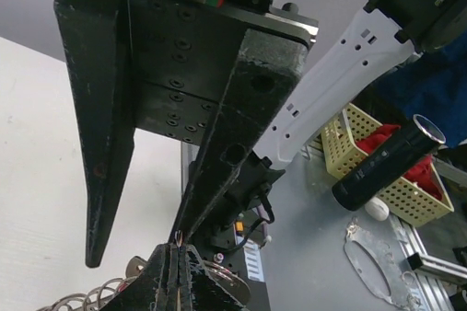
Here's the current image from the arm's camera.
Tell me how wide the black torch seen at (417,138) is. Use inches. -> 2.5 in
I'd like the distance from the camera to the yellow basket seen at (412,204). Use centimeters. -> 87.1 cm
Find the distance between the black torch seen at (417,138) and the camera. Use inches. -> 27.2 in
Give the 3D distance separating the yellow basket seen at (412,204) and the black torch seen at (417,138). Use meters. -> 0.234 m
